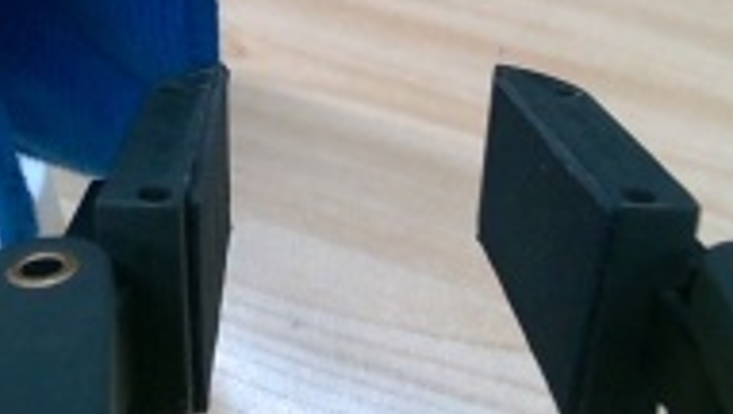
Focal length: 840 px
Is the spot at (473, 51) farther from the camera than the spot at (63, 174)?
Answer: Yes
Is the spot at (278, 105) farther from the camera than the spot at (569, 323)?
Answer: Yes
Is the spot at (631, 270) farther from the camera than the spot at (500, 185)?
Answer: No
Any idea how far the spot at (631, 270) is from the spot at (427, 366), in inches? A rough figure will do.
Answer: 5
